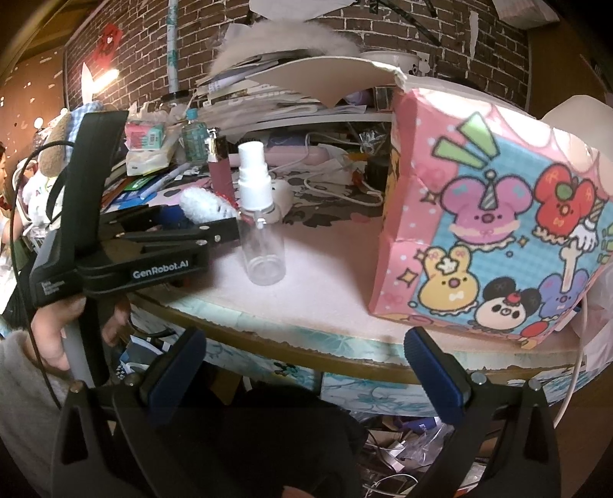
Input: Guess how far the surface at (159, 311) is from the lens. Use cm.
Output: 16.2 cm
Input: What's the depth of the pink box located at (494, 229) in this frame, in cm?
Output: 7.7 cm
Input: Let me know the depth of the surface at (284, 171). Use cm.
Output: 33.8 cm
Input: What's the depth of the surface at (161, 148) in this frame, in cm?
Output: 35.4 cm
